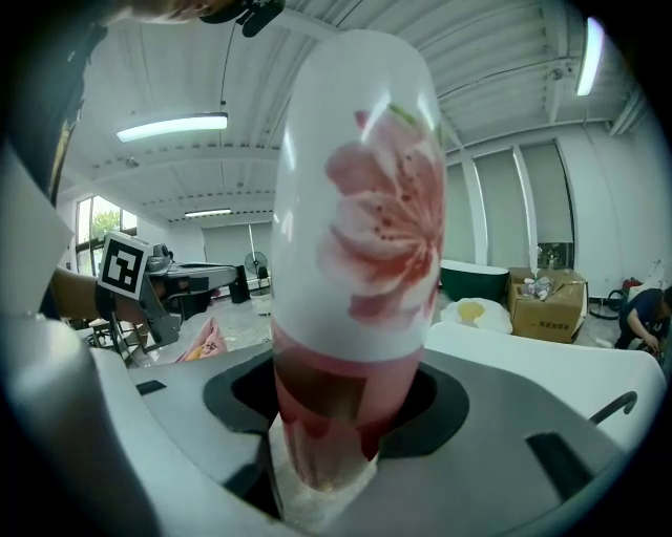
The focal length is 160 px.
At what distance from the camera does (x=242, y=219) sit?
4933mm

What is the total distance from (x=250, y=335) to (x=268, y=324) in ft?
1.255

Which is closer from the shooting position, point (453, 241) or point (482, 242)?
point (482, 242)

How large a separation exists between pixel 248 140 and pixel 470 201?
363.6 cm

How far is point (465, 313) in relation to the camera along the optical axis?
146.7 centimetres

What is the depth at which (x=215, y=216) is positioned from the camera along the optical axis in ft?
14.479

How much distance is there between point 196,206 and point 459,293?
218.17 inches

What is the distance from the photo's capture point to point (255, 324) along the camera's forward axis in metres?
2.498

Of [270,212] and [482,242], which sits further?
[270,212]

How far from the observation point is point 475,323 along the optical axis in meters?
1.262

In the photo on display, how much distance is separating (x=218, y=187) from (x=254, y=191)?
87.2 centimetres

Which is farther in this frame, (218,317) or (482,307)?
(218,317)

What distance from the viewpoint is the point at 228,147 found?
1595mm

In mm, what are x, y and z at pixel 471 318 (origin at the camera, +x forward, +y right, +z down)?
(1352, 1448, 560)

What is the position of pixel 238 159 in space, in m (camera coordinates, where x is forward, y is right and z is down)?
(1.737, -1.359, -1.475)

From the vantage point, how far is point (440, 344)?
841 mm

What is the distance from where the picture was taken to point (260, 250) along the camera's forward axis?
5506mm
